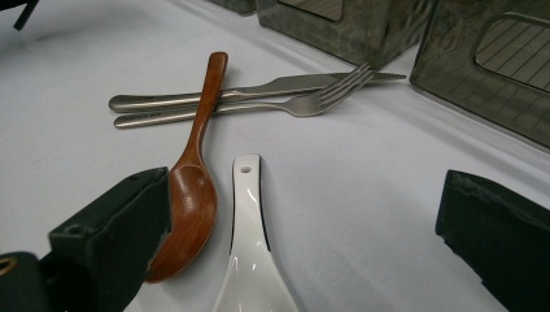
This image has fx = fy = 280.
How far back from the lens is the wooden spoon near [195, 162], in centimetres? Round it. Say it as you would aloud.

Sixteen centimetres

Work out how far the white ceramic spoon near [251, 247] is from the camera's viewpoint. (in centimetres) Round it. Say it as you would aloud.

Thirteen centimetres

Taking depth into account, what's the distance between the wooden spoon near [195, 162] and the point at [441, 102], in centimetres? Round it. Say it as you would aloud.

Seventeen centimetres

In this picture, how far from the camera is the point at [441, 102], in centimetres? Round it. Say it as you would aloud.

Nineteen centimetres

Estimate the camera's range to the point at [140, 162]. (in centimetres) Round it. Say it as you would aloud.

Nineteen centimetres

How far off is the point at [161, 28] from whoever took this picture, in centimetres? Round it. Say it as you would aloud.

Thirty-two centimetres

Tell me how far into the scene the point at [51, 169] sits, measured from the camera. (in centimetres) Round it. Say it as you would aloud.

Nineteen centimetres

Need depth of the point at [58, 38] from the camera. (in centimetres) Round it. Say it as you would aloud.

Thirty-three centimetres

